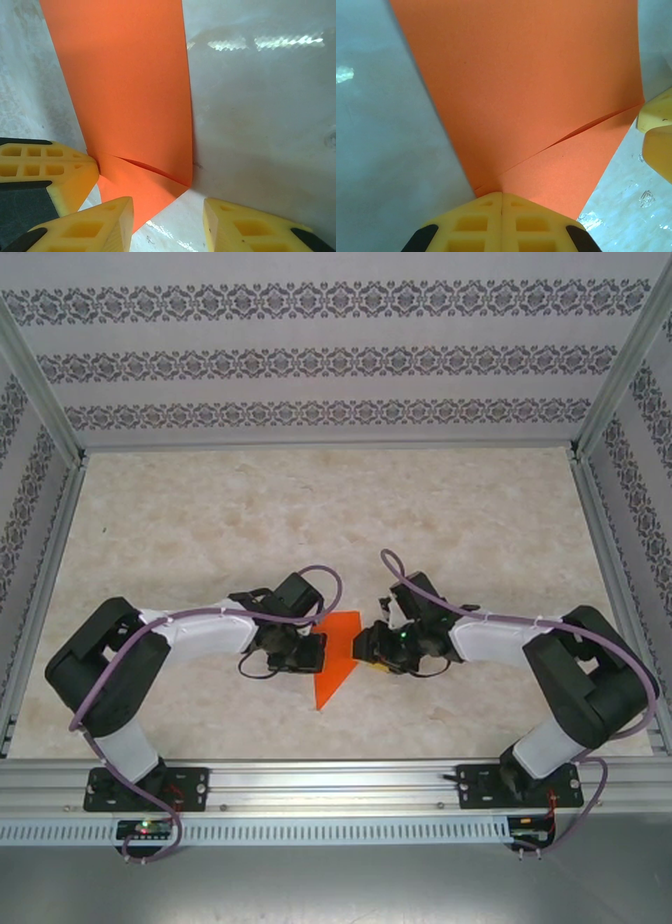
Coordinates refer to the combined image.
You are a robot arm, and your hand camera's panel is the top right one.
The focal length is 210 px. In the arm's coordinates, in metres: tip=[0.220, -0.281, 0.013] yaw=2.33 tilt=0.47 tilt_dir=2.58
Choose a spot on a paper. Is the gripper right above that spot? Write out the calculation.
Paper: at (525, 89)
Spot straight below the gripper: (501, 201)
Error right in the image: about 0.009 m
Error up in the image: about 0.050 m
Image right, in the arm's axes = (cos(yaw), sin(yaw)) = (cos(2.33), sin(2.33)) = (-0.688, 0.725)
Image up, in the arm's axes = (-sin(yaw), cos(yaw)) = (-0.725, -0.688)
Move = error right * image right + error up * image up = 0.009 * (-0.688, 0.725) + 0.050 * (-0.725, -0.688) = (-0.042, -0.028) m
New position = tip + move = (0.220, -0.281) + (-0.042, -0.028) = (0.178, -0.309) m
Distance to move = sqrt((-0.042)^2 + (-0.028)^2) = 0.050 m
Lined up (within 0.02 m)? 0.050 >= 0.02, so no
